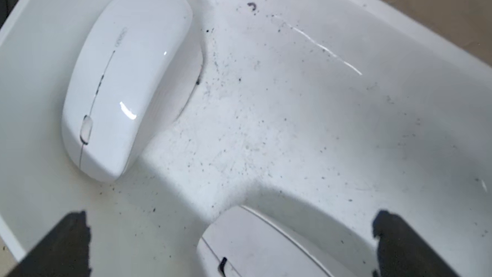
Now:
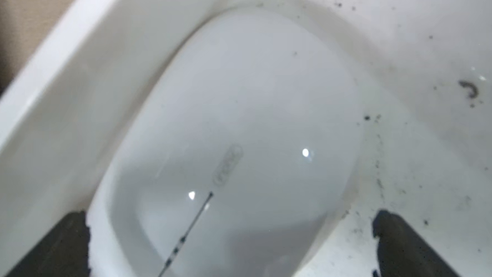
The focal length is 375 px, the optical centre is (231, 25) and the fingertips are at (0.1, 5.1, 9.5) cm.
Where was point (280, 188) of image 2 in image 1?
[144, 44]
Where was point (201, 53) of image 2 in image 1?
[120, 1]
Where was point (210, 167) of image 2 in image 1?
[113, 39]
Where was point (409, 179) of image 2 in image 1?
[229, 58]
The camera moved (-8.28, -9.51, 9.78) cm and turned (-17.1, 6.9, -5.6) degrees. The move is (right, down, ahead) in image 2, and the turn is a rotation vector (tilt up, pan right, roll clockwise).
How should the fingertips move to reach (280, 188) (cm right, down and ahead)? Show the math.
Same point in image 1: (144, 44)
Lens distortion: small
Without the rotation = (144, 44) rotated by (17.1, -6.9, 5.6) degrees = (95, -83)
Parallax in y = -83 − 188 = -271 px
Pixels from centre = -83 − 25 = -108 px
Depth = (focal length × move down − pixels from centre × move ahead) / parallax = (375 × (-9.51) − (-108) × 9.78) / (-271) = (-3566.25 − (-1056.24)) / (-271) = -2510.01 / (-271) = 9.3 cm
Right of the camera ≈ 1.2 cm
Down from the camera ≈ 3.8 cm
From the fingertips = (right, down, depth) − fingertips = (1.2, 3.8, 9.3) − (0.1, 5.1, 9.5) = (1.1, -1.3, -0.2) cm
Between the fingers? maybe
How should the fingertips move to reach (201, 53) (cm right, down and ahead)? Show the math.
Same point in image 1: (120, 1)
Lens distortion: small
Without the rotation = (120, 1) rotated by (17.1, -6.9, 5.6) degrees = (67, -136)
Parallax in y = -136 − 53 = -189 px
Pixels from centre = -136 − 25 = -161 px
Depth = (focal length × move down − pixels from centre × move ahead) / parallax = (375 × (-9.51) − (-161) × 9.78) / (-189) = (-3566.25 − (-1574.58)) / (-189) = -1991.67 / (-189) = 10.5 cm
Right of the camera = (x − centre x) × depth / focal length = (201 − 231) × 10.5 / 375 = -0.8 cm
Down from the camera = (y − centre y) × depth / focal length = (53 − 25) × 10.5 / 375 = 0.8 cm
From the fingertips = (right, down, depth) − fingertips = (-0.8, 0.8, 10.5) − (0.1, 5.1, 9.5) = (-0.9, -4.3, 1.0) cm
Between the fingers? no
